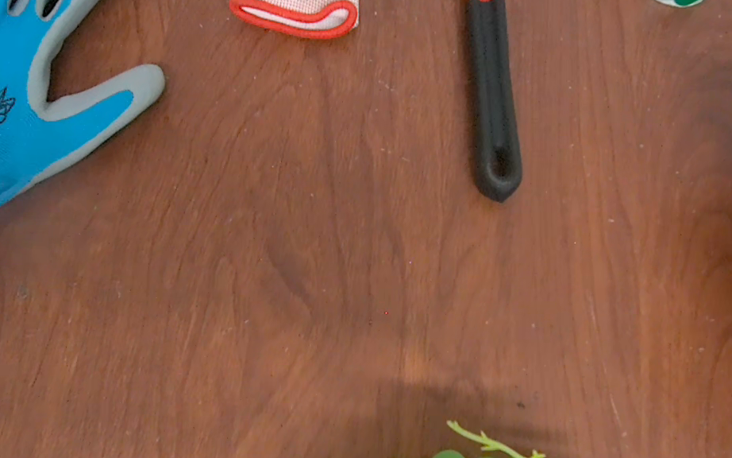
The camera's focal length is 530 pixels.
(1) How much is the distance from the spot at pixel (592, 183) to the spot at pixel (372, 29)? Use cm. Roughly is fine. Reply in plain English.
Solution: It comes to 14 cm.
(2) Which is farther from the spot the photo was taken from, the spot at pixel (98, 257) or the spot at pixel (514, 58)? Reply in plain English.
Solution: The spot at pixel (514, 58) is the more distant one.
(3) I'm wondering how far the spot at pixel (514, 58) is from the spot at pixel (572, 232). Use cm. Roughly is fine. Reply in plain English.
Solution: The distance is about 10 cm.
(4) What depth does the camera see the spot at pixel (176, 265) at? Use cm. Roughly is fine. Reply in plain English.
Solution: About 25 cm from the camera.
(5) Estimate the distance that separates the spot at pixel (194, 201) and the spot at pixel (98, 257). Use cm. Roughly is fine. Reply in plain English.
Solution: roughly 5 cm
(6) From the camera, how far is the spot at pixel (572, 232)? Use cm. Roughly is fine. Reply in plain English.
Solution: It's 28 cm away.
(7) Is the spot at pixel (592, 183) more distant from the camera than 10 cm?
Solution: Yes.
(8) distance camera the spot at pixel (372, 29)
Use cm. Roughly is fine. Reply in plain English.
Solution: The spot at pixel (372, 29) sits about 30 cm away.
